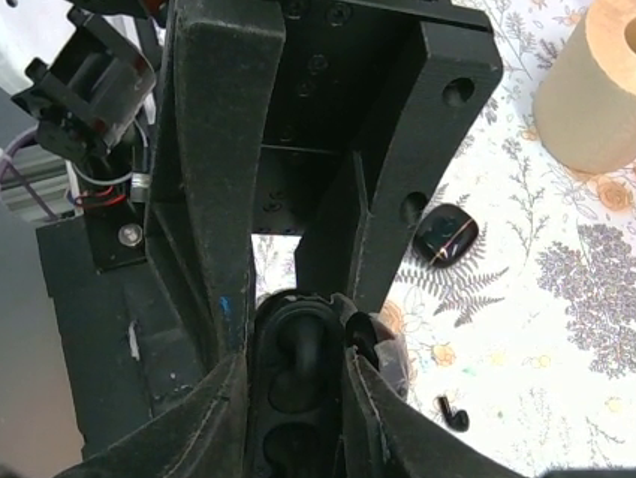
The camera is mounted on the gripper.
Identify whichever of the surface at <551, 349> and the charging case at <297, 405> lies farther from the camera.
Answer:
The surface at <551, 349>.
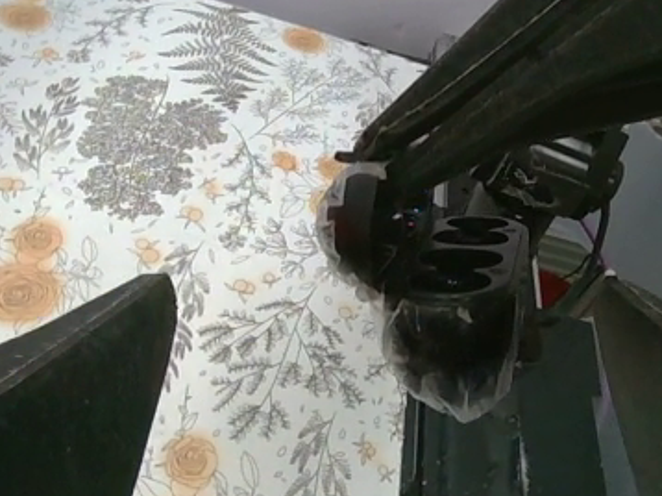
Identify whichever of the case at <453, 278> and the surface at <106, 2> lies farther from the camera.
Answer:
The surface at <106, 2>.
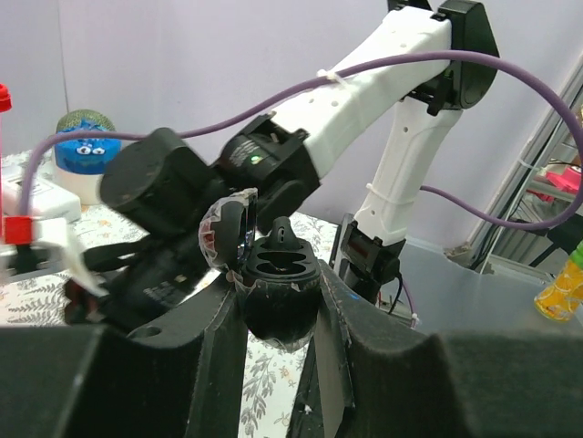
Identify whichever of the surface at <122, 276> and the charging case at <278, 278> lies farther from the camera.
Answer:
The surface at <122, 276>.
